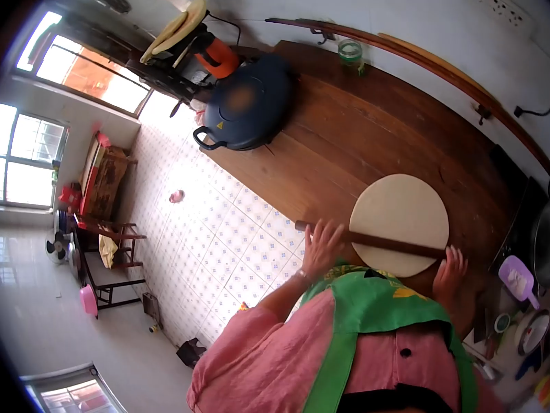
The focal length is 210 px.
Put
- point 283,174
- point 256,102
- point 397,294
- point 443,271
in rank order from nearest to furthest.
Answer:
1. point 397,294
2. point 443,271
3. point 256,102
4. point 283,174

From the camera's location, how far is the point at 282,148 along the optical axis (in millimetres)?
660

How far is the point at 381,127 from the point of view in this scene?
0.54 metres

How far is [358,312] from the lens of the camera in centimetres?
23.3

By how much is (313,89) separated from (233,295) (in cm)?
154.7

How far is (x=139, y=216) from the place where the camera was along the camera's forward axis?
7.706 feet

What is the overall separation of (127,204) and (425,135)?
132.17 inches

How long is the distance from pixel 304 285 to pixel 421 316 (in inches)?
12.90

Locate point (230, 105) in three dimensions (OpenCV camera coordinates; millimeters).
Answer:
(-149, -321, 615)

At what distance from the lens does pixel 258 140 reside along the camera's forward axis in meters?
0.61

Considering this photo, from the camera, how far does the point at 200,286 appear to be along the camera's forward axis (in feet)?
5.82

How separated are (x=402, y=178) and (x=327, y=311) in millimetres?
432

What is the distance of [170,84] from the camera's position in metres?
0.91

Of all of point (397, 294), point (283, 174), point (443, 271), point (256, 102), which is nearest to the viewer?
point (397, 294)

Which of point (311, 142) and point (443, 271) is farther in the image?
point (311, 142)

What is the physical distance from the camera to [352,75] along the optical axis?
0.56 metres

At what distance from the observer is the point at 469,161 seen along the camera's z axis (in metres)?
0.43

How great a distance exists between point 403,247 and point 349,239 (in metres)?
0.16

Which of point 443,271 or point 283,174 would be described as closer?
point 443,271

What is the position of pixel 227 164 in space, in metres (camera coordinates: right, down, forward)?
(-0.174, -0.149, 0.741)

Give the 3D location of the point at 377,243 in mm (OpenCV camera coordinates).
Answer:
(275, 101, 520)

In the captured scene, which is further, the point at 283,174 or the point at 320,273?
the point at 283,174

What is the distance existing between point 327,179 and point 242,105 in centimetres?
34.5
